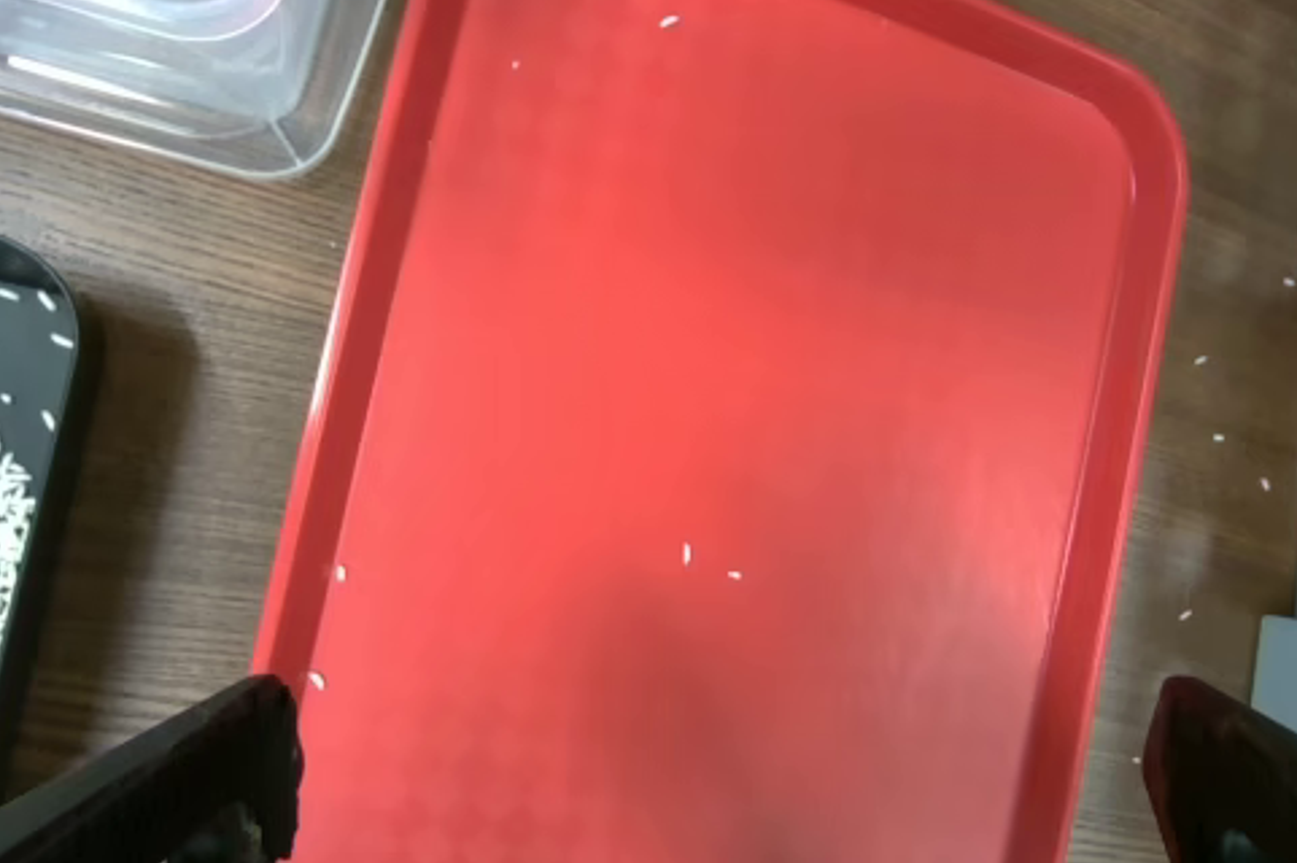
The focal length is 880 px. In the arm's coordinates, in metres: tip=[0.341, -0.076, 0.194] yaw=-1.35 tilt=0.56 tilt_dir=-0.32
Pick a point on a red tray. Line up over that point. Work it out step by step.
Red tray: pixel (718, 462)
Going straight down, the gripper lands at: (534, 523)
Offset right in the image ≈ 0.063 m
Offset up in the image ≈ 0.021 m
Image right, in the arm's axes = (cos(yaw), sin(yaw)) = (cos(-1.35), sin(-1.35)) = (0.219, -0.976)
Image up, in the arm's axes = (-sin(yaw), cos(yaw)) = (0.976, 0.219)
Move = offset right × image right + offset up × image up = 0.063 × (0.219, -0.976) + 0.021 × (0.976, 0.219) = (0.034, -0.057) m
Goal = tip + move = (0.341, -0.076) + (0.034, -0.057) = (0.375, -0.133) m
Length of the move = √(0.034² + (-0.057)²) = 0.066 m
Already lined up (within 0.02 m)? 0.066 ≥ 0.02, so no
